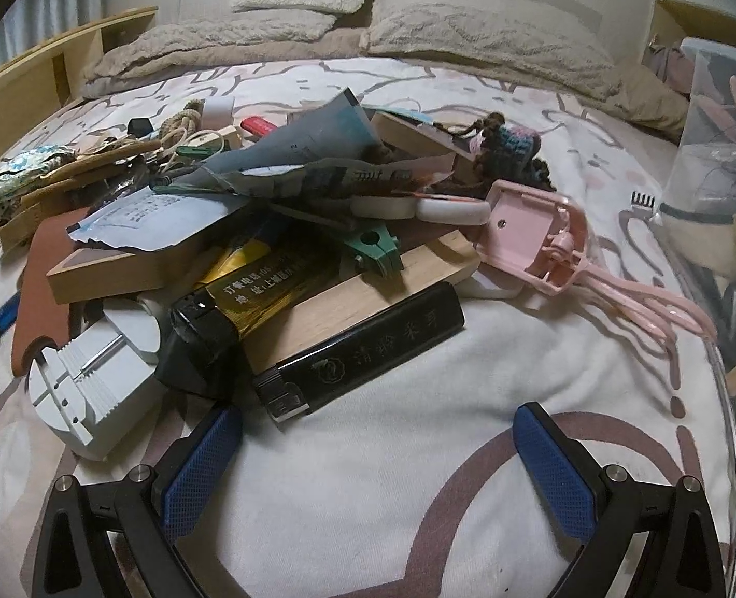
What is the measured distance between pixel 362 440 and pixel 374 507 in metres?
0.021

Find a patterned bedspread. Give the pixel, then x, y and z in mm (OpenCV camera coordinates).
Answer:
(377, 501), at (2, 57, 78)

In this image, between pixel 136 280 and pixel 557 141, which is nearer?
pixel 136 280

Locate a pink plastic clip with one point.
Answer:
[543,237]

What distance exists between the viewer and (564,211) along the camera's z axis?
0.380ft

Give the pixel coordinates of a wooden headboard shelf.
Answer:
[40,76]

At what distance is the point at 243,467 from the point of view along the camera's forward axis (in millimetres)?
83

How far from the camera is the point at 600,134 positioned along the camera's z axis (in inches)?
13.52

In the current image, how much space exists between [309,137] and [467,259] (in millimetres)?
81

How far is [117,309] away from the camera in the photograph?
0.099m

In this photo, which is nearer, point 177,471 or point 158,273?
point 177,471

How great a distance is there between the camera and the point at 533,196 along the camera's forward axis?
0.123 meters

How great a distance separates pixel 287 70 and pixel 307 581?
2.137ft

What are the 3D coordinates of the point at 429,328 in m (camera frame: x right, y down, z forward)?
(0.022, 0.011, 0.114)

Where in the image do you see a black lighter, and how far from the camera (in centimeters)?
(367, 348), 10.6 centimeters

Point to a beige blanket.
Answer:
(481, 34)

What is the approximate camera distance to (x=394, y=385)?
10.4 centimetres

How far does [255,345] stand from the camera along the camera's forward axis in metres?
0.103

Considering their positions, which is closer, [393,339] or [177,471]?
[177,471]

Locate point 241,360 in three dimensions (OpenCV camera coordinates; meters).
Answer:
(-0.043, 0.021, 0.102)

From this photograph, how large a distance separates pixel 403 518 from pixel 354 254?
91mm

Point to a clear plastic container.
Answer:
(735, 174)

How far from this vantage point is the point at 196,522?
6.1 centimetres
